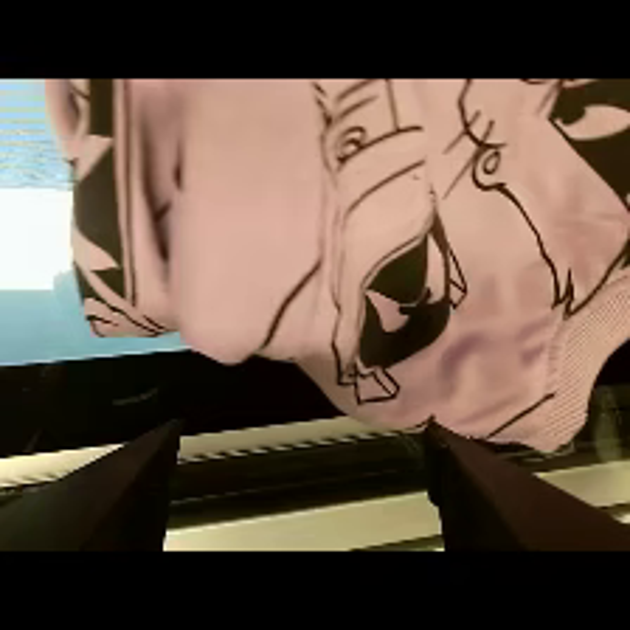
Compute the norm of the vector from point 150,215 to point 265,316.
A: 8.6 cm
B: 27.2 cm
C: 15.3 cm
D: 4.9 cm
Answer:
D
I'm wondering how far point 71,372 is from point 352,510.
A: 14.3 cm
B: 30.6 cm
Answer:
A
Is point 150,215 or point 350,459 the nearer one?
A: point 350,459
B: point 150,215
Answer:
B
Let me know the depth of point 352,510.
A: 52.1 cm
B: 19.1 cm
C: 31.5 cm
D: 11.6 cm
Answer:
C
Identify the one closer to the camera: point 71,372 or point 274,220.
A: point 71,372
B: point 274,220
Answer:
B
Estimate how far point 274,220 lies from point 350,459 in the physical scene.
A: 8.7 cm
B: 21.9 cm
C: 34.9 cm
D: 13.8 cm
Answer:
D
Please report the distance between the lens and point 206,333.
A: 21.4 cm
B: 11.0 cm
C: 5.7 cm
D: 2.9 cm
Answer:
A
Is point 265,316 more than 40 cm from where the picture was taken?
A: Yes
B: No
Answer:
B
